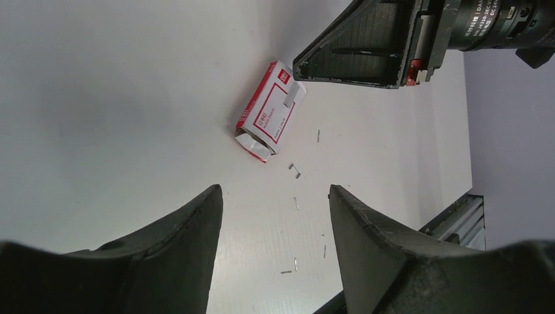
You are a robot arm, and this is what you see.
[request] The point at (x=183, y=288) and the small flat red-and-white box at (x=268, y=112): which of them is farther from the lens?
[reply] The small flat red-and-white box at (x=268, y=112)
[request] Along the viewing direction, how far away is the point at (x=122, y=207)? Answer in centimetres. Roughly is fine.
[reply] 16 cm
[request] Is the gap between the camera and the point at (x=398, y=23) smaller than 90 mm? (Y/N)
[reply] N
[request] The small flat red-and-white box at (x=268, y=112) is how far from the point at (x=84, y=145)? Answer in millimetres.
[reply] 121 mm
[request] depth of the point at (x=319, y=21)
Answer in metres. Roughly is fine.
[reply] 0.28 m
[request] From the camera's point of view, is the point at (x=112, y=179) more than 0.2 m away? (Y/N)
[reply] N
